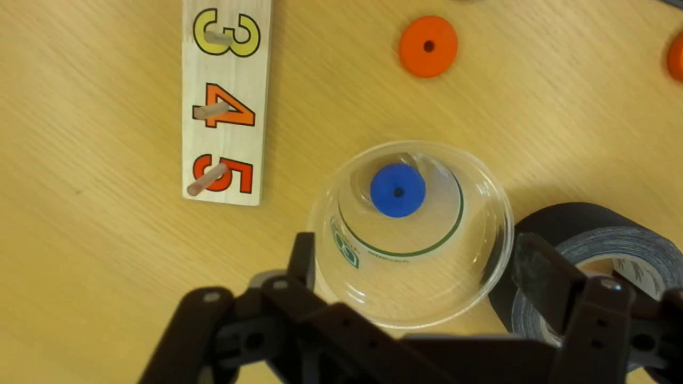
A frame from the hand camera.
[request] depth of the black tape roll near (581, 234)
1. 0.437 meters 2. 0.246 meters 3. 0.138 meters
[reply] 2. 0.246 meters
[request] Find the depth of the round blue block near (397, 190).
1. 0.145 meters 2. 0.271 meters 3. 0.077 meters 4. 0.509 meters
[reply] 2. 0.271 meters
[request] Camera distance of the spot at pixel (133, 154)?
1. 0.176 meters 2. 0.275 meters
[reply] 2. 0.275 meters
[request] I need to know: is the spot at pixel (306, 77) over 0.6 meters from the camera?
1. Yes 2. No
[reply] 2. No
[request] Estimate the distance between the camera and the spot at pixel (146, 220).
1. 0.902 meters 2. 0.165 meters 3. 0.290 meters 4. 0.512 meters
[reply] 3. 0.290 meters
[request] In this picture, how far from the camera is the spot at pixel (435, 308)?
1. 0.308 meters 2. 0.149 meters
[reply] 1. 0.308 meters
